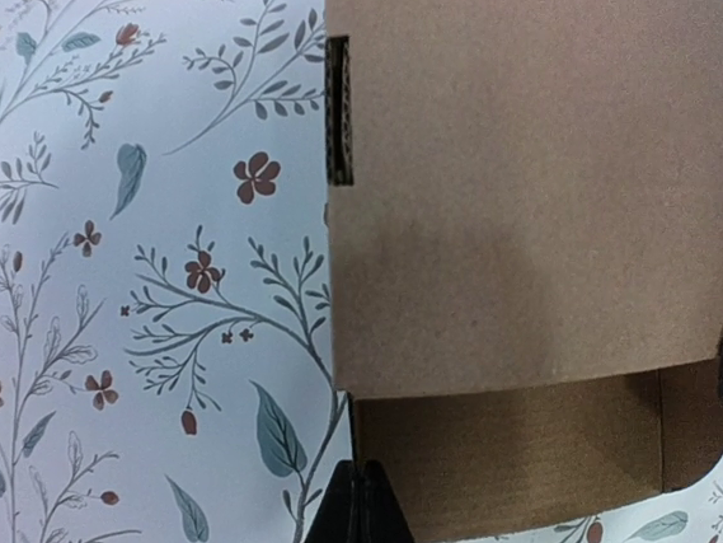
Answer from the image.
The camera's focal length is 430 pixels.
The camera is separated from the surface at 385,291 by 7 cm.
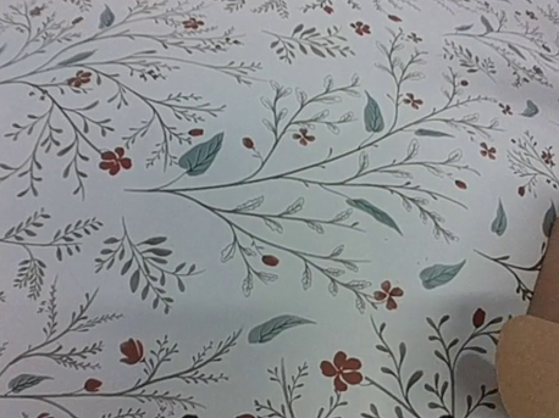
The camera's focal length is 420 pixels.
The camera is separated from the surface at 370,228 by 22 cm.
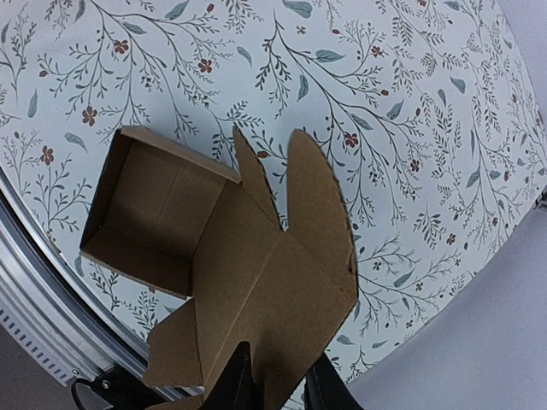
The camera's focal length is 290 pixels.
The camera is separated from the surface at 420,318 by 37 cm.
